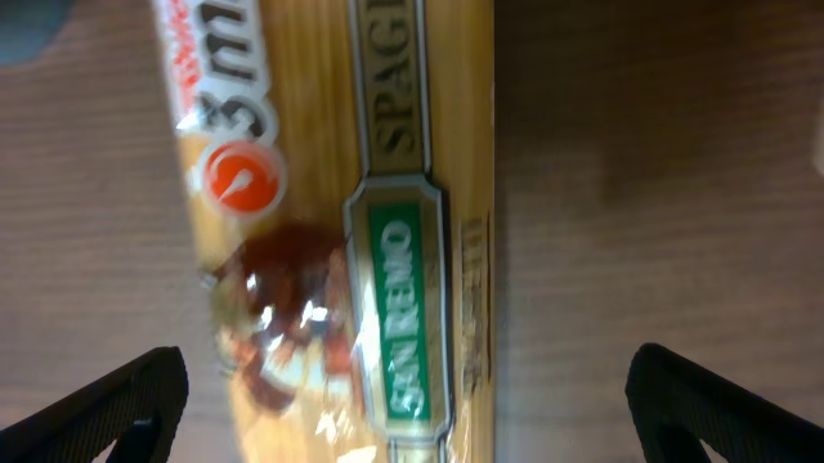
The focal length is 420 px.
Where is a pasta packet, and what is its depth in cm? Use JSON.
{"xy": [330, 90], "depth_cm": 9.4}
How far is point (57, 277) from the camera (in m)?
0.158
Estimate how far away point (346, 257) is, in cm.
10.6
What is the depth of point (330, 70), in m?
0.093
